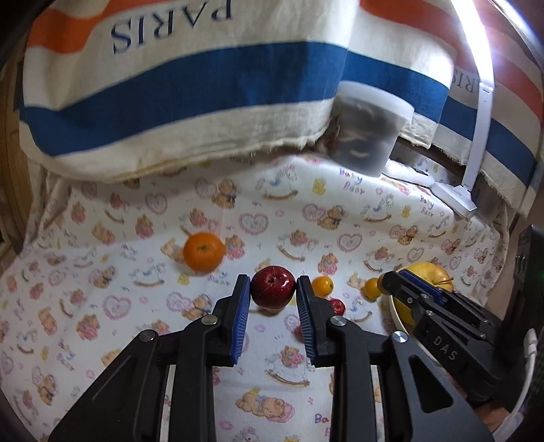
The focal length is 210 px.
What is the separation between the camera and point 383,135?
20.1 centimetres

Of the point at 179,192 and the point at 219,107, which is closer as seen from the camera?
the point at 219,107

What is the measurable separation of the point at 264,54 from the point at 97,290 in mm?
298

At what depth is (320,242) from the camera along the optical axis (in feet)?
0.876

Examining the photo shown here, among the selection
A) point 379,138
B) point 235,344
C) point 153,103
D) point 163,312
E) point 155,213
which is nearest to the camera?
point 235,344

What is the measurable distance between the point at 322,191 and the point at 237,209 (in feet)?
0.331

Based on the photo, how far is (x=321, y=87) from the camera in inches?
6.38

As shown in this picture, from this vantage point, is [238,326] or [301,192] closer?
[238,326]

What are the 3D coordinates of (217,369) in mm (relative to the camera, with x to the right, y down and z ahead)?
(-46, 125, 148)

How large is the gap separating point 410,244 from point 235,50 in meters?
0.331

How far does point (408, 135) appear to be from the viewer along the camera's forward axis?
9.09 inches

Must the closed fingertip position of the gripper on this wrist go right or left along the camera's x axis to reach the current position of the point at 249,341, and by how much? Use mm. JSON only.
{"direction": "left", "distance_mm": 20}

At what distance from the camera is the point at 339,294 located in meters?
0.252

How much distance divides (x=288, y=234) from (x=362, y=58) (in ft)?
0.895

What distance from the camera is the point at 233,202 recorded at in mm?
238

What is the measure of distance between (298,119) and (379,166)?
0.413 feet

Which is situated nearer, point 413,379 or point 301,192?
point 413,379

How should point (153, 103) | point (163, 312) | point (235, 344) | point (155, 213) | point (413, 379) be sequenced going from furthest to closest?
point (155, 213) > point (163, 312) > point (153, 103) > point (235, 344) > point (413, 379)

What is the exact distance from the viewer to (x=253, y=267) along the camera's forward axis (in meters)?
0.263

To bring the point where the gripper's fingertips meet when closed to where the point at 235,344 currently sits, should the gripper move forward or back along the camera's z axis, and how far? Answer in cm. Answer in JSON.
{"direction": "back", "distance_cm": 6.1}

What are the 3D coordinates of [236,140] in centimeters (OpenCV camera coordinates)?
(-3.0, -7.7, 17.3)

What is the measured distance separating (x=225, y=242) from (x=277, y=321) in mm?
118

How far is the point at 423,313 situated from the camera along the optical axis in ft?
0.309

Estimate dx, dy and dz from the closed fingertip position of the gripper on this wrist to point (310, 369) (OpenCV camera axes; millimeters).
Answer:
(38, 100, 31)

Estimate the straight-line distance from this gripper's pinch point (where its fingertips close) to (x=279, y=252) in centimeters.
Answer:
14.1

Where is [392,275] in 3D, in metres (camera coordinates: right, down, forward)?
(0.105, 0.042, 0.155)

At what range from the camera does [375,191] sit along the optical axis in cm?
22.5
